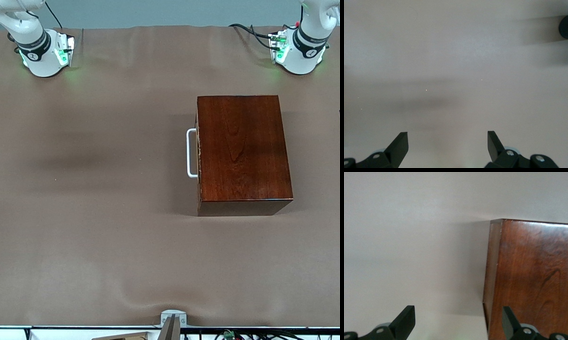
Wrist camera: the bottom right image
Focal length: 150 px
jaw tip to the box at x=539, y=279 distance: 12 inches
